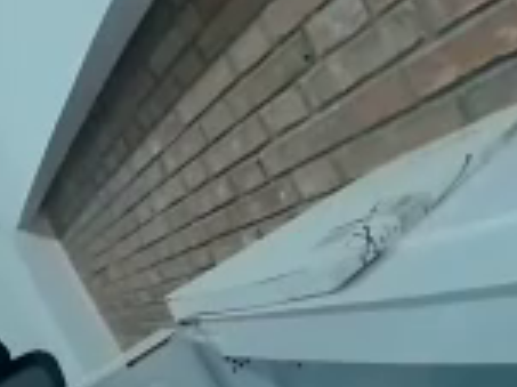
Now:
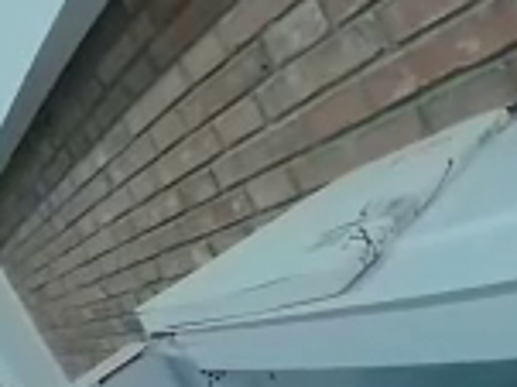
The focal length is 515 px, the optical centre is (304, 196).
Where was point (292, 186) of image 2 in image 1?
[337, 175]
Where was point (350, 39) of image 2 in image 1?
[390, 28]
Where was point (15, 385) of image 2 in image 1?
[74, 365]
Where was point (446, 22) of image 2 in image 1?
[485, 9]
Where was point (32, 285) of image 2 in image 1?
[94, 269]
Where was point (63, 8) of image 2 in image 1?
[111, 4]
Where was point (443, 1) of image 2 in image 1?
out of view
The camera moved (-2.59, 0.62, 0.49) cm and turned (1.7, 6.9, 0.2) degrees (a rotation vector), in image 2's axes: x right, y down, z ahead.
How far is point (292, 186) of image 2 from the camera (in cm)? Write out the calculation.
In image 1: (337, 175)
Lens distortion: small
Corrected for the turn = (337, 175) rotated by (-1.7, -6.9, -0.2) degrees = (275, 190)
Shift in x = 275 - 292 = -17 px
Pixels from centre = 275 - 304 = -29 px
Depth = (focal length × move right - pixels from centre × move ahead) / shift = (515 × (-2.59) - (-29) × 0.49) / (-17) = (-1333.85 - (-14.21)) / (-17) = -1319.64 / (-17) = 77.6 cm
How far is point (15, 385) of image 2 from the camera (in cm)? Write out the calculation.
In image 1: (74, 365)
Lens distortion: too large to triangulate
Depth ≈ 207.1 cm
